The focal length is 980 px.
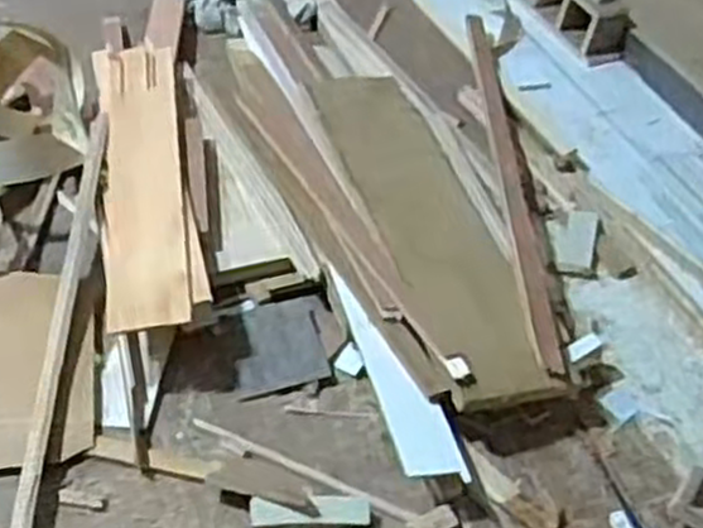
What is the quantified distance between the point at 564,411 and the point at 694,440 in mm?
99

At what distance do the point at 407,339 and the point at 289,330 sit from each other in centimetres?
10.1

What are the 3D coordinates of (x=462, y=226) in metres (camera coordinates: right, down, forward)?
(0.096, -0.032, 0.872)

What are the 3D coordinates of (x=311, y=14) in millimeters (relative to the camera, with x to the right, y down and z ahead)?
(-46, -282, 1114)

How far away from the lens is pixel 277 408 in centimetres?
76.0

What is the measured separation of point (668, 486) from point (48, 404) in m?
0.46

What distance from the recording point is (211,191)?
0.87 metres

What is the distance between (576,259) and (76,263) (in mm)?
443

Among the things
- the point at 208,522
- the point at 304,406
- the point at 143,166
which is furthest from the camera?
the point at 143,166

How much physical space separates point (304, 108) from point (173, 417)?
1.136ft

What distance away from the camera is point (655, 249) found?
930mm

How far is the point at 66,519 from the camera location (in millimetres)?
680

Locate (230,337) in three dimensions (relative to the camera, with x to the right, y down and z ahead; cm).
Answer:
(-9.9, 6.0, 79.7)

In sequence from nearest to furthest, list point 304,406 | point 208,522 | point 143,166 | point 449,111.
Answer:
point 208,522
point 304,406
point 143,166
point 449,111

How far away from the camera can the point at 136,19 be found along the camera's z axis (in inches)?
42.54

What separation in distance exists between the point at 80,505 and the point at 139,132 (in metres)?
0.35

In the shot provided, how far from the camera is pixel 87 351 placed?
761 mm

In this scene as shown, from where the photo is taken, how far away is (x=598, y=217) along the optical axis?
3.047ft

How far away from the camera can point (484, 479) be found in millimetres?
739

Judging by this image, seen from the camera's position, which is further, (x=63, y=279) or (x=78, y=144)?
(x=78, y=144)

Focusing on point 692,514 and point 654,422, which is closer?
point 692,514

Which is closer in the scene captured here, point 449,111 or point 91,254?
point 91,254

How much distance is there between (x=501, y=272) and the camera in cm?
83.1
